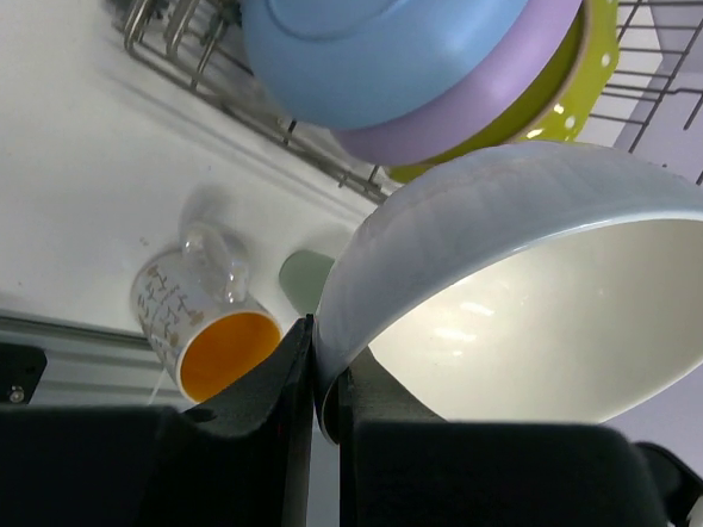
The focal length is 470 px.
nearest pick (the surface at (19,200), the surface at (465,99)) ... The surface at (465,99)
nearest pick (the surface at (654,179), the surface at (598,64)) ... The surface at (654,179)
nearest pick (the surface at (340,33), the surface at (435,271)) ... The surface at (435,271)
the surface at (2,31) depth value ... 29 centimeters
